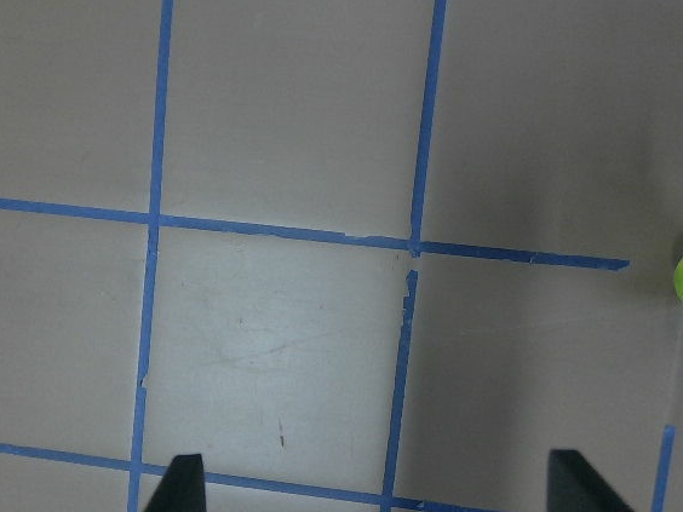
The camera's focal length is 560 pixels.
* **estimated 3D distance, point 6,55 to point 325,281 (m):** 0.357
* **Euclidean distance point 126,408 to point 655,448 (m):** 0.482
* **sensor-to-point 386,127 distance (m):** 0.493
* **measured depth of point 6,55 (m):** 0.507
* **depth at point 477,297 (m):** 0.499
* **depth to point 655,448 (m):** 0.498
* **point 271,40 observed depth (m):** 0.493
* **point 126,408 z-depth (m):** 0.525
